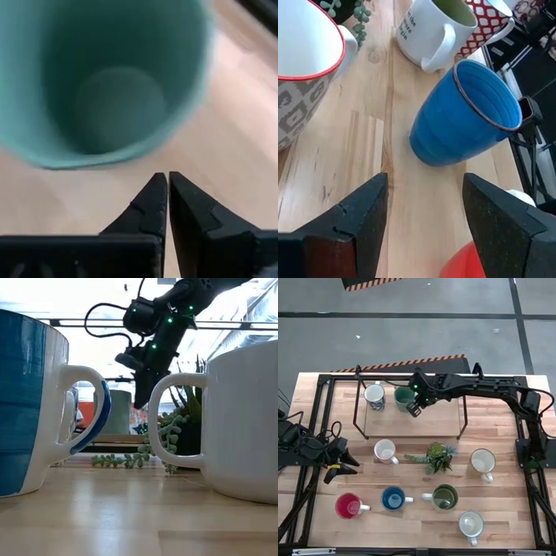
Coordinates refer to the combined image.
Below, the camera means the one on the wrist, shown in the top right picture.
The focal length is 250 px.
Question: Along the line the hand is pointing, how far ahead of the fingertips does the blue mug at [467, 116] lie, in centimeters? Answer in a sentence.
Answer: Moving straight along its axis, the tool tip reaches the level of the blue mug at [467, 116] after 11.4 centimeters.

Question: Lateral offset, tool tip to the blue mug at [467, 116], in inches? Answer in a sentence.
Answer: To line the gripper up with the blue mug at [467, 116], it needs to move 1.7 inches to the right.

